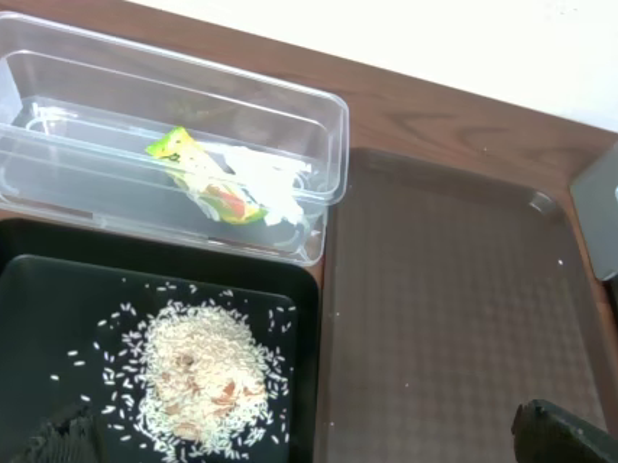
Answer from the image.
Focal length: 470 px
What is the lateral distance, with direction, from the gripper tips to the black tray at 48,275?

Left by 21.5cm

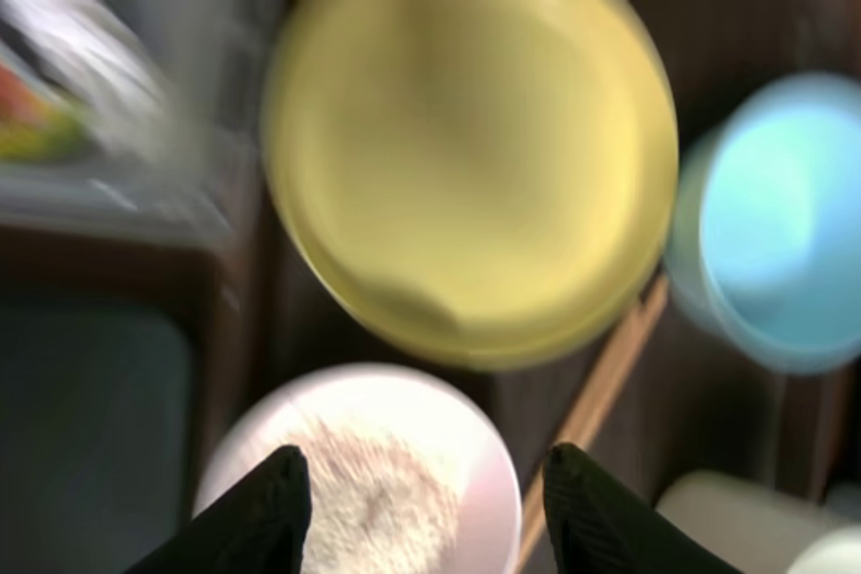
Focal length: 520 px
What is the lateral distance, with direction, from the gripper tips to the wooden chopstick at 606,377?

Right by 9.3cm

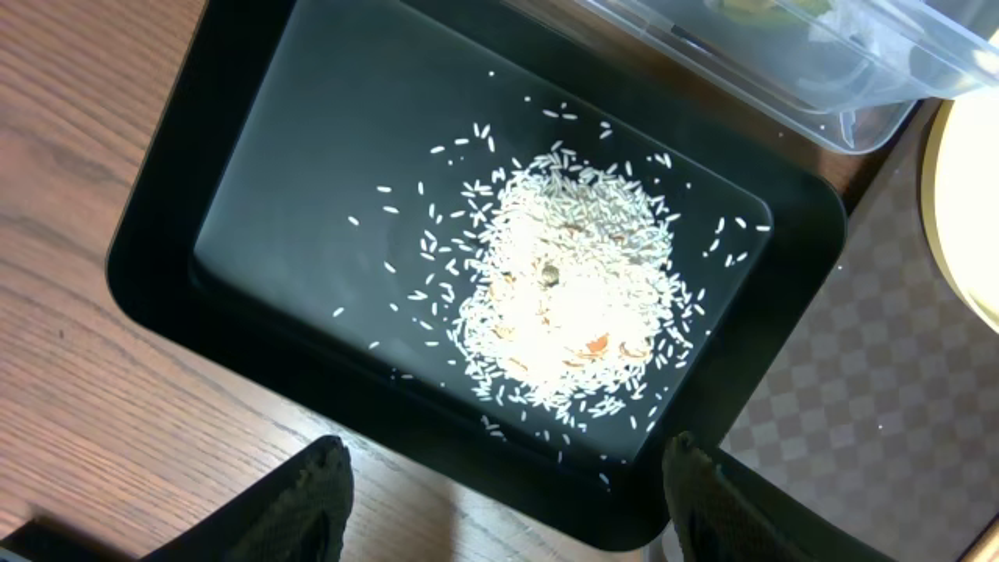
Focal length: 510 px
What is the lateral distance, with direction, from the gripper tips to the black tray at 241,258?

Left by 13.0cm

